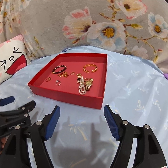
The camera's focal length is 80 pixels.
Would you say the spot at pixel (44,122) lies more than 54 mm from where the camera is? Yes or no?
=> Yes
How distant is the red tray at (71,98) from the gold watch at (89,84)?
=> 79 mm
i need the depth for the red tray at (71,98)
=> 192 mm
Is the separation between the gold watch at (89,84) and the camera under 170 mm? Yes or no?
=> No
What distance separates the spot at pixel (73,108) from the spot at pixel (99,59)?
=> 251 mm
